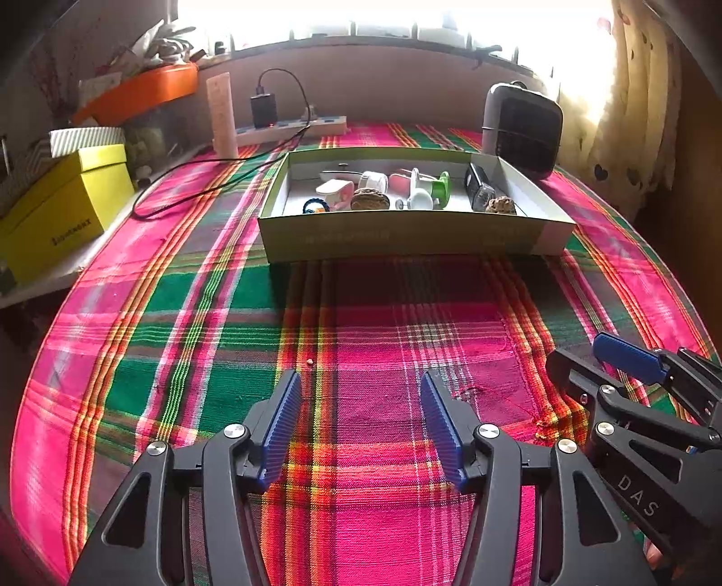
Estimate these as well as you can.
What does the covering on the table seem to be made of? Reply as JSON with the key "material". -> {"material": "woven fabric"}
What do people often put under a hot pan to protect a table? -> A trivet
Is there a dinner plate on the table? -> No, there is no dinner plate on the table.
The spot seen at x=479, y=187 — depth? Answer in centimeters. -> Around 21.9 cm
Tell me how far it is between the power strip seen at x=293, y=129 and the spot at x=400, y=362. Answer in centimeters. -> Around 45.2 cm
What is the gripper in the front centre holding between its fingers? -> Nothing, it's empty
In terms of distance to the camera, which is greater: the power strip seen at x=293, y=129 or the spot at x=388, y=361? -> The power strip seen at x=293, y=129
Please estimate how far the spot seen at x=524, y=131 lies from the spot seen at x=479, y=187. Answer in centimeters. -> Around 17.3 cm
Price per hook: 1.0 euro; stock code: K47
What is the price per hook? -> 1.0 euro
